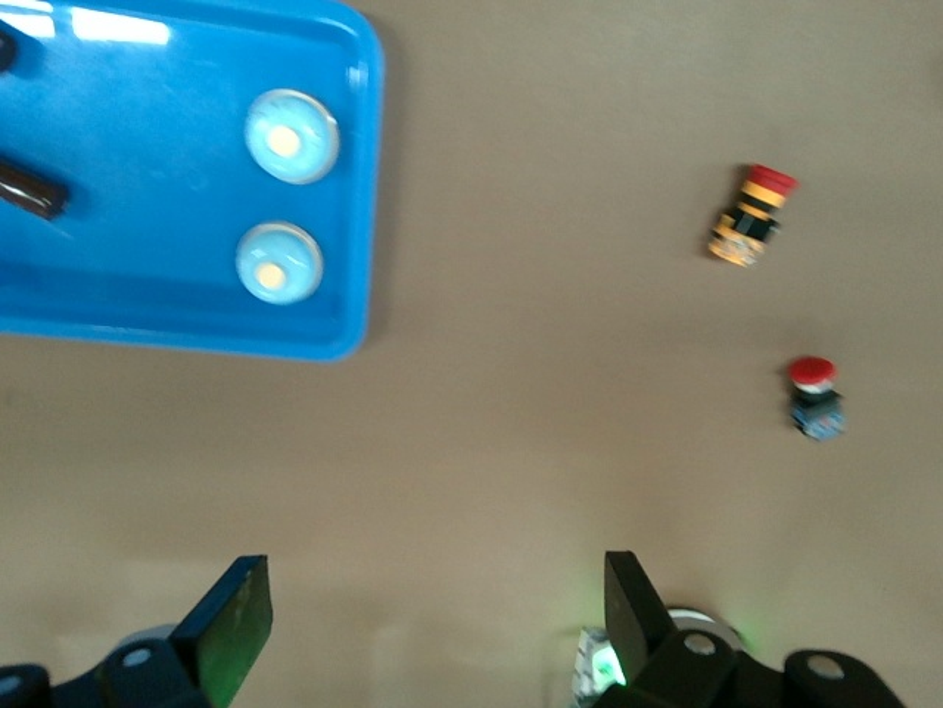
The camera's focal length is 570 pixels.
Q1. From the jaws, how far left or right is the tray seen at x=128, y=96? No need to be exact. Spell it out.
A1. Left by twenty-four centimetres.

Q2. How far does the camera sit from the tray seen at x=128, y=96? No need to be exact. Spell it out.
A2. Forty-one centimetres.

